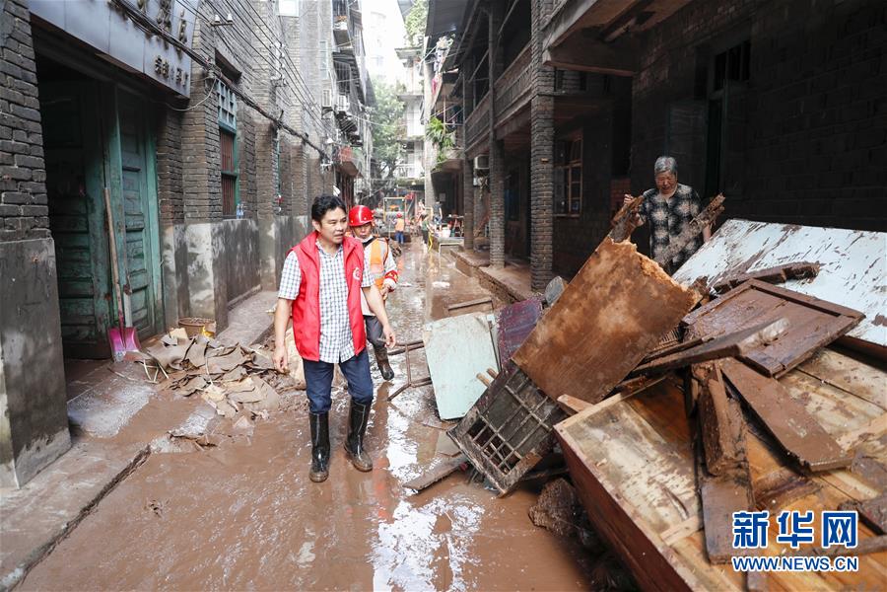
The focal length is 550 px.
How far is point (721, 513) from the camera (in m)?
2.059
